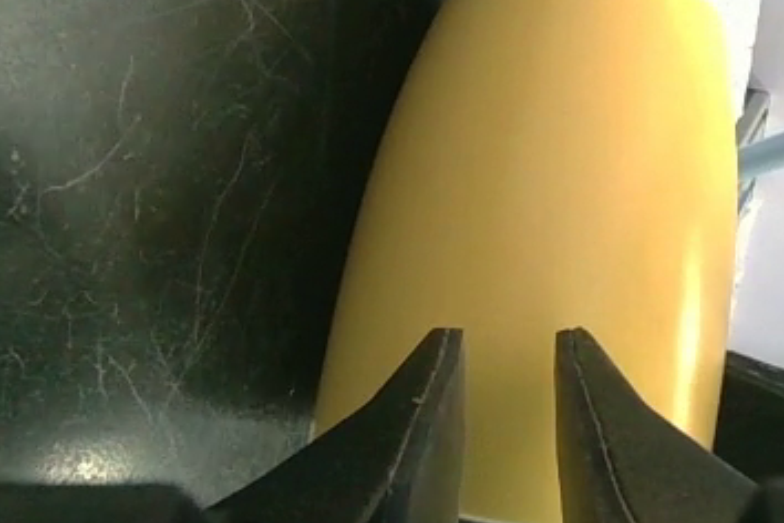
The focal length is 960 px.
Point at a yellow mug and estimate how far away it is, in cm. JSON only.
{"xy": [545, 227], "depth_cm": 16.3}
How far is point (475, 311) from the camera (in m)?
0.16
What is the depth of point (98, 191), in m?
0.14
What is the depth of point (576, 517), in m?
0.11
